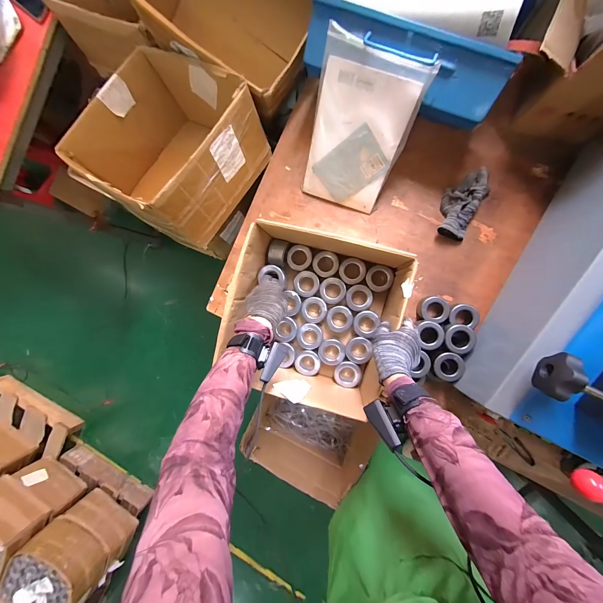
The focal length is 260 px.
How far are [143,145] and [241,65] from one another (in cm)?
33.3

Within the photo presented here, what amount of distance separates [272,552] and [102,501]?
1.326 meters

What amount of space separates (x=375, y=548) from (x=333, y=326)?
39.6cm

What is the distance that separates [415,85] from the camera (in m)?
0.444

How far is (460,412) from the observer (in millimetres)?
615

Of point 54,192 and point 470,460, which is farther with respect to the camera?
point 54,192

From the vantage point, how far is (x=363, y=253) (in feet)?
1.939

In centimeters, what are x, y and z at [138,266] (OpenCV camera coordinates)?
(-96.9, -20.5, 153.2)

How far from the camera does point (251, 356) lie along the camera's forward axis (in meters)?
0.412

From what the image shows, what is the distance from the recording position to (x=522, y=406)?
421mm

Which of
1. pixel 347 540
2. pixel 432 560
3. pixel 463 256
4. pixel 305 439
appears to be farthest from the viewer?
pixel 305 439

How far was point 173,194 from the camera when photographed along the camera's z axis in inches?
18.96

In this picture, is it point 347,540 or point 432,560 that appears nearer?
point 432,560

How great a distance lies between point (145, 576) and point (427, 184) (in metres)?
0.755

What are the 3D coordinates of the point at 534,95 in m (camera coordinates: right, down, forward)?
(0.461, -0.409, 0.512)

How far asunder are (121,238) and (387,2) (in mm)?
1520

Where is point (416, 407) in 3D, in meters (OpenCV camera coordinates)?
(0.156, 0.143, 0.350)

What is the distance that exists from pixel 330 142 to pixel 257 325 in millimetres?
412

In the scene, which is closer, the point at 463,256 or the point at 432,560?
the point at 432,560

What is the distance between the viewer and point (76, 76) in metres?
1.212

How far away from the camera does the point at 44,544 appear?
1.110 meters

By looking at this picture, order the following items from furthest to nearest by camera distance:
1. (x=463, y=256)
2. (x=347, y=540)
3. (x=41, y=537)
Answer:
(x=41, y=537) > (x=463, y=256) > (x=347, y=540)

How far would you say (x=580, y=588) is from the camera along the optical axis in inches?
7.23
